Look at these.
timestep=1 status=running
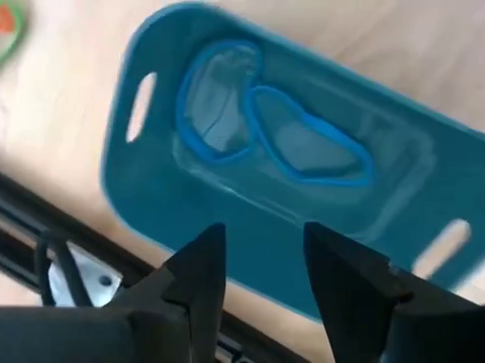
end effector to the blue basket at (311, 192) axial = 78 mm
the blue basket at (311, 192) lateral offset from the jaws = right: 34 mm
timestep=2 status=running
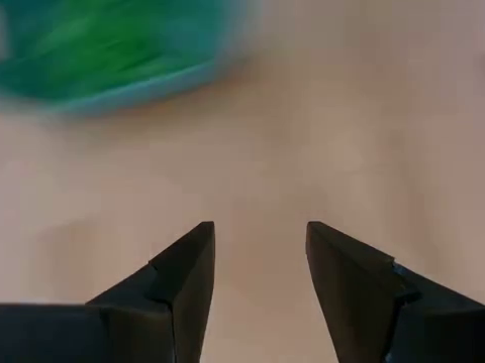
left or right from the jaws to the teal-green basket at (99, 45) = left
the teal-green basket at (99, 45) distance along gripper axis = 128 mm
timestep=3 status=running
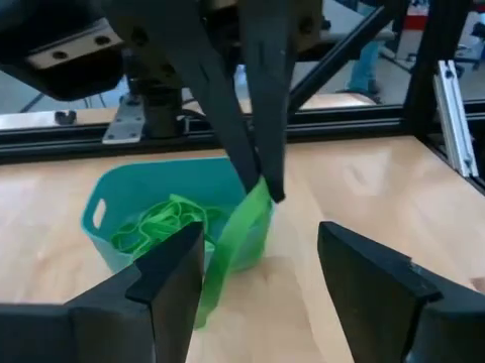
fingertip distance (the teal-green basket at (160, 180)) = 237 mm
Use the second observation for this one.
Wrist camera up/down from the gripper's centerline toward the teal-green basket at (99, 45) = up
